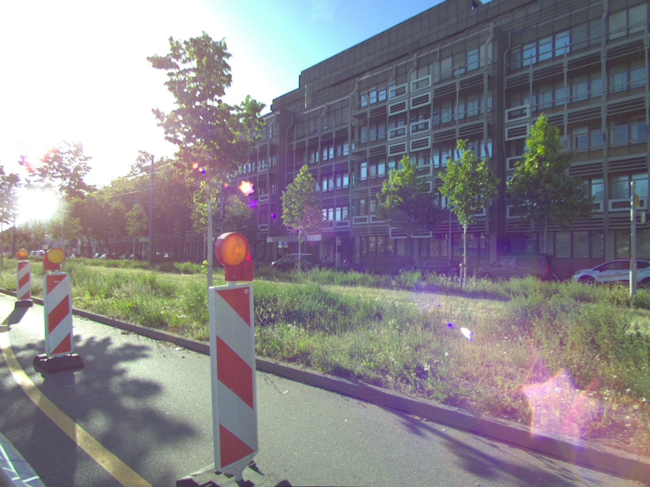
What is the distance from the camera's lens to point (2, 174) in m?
21.5

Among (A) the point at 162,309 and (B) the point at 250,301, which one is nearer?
(B) the point at 250,301

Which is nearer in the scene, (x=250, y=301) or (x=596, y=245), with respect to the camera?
(x=250, y=301)

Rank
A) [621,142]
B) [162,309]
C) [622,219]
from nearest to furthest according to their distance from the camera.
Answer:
[162,309], [622,219], [621,142]

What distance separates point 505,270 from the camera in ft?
78.1

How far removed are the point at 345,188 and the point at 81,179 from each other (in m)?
37.0

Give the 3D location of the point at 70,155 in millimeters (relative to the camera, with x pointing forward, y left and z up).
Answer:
(14643, 9286, 3121)

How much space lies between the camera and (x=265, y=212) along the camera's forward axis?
5752 cm

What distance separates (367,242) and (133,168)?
3984cm

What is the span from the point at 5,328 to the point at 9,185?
1804 cm

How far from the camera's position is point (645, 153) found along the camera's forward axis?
92.6 ft

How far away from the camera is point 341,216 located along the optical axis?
50.2 meters

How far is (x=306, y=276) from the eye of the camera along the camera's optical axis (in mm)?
22416

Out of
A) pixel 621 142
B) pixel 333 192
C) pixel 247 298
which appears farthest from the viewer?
pixel 333 192

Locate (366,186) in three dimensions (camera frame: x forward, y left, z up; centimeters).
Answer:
(4409, -453, 604)

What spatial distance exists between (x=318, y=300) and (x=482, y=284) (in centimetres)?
967

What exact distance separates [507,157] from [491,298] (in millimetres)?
25885

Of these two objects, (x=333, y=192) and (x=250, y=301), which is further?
(x=333, y=192)

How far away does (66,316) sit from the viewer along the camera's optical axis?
9253 millimetres

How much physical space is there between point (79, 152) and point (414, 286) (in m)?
13.5

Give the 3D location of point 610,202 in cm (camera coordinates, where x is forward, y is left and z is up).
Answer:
(2958, -2063, 287)

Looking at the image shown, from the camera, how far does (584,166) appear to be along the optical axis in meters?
30.8

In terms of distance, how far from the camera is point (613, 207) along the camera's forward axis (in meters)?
29.5
